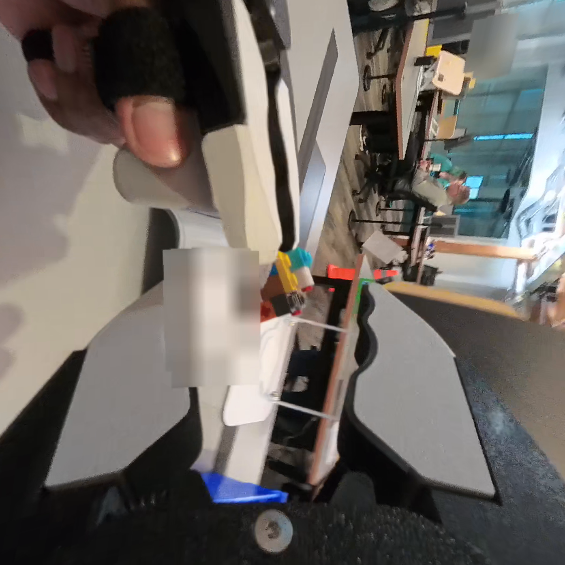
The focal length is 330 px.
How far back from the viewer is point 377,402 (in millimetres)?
75

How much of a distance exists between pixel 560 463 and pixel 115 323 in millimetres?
639

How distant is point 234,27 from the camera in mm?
98

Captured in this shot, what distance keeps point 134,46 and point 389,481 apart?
0.127 meters

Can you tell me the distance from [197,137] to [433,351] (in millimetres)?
101

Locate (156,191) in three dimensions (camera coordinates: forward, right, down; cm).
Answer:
(11.9, -4.6, -3.3)

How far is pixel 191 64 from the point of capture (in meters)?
0.099

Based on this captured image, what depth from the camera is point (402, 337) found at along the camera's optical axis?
9.7 cm

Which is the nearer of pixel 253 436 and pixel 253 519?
pixel 253 519

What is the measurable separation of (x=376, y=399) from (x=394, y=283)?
1.631ft

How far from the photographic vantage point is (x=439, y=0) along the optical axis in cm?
173.9

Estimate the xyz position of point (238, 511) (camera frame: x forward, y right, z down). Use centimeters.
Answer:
(5.0, -0.7, 3.7)

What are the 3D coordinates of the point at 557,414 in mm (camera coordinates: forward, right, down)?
(485, 407, 197)

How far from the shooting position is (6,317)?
198mm

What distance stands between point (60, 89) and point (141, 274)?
0.168 m

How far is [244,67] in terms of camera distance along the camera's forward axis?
0.336ft

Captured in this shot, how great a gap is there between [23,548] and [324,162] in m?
0.692

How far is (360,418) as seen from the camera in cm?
7.1

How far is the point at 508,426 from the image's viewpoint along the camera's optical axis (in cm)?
7.1
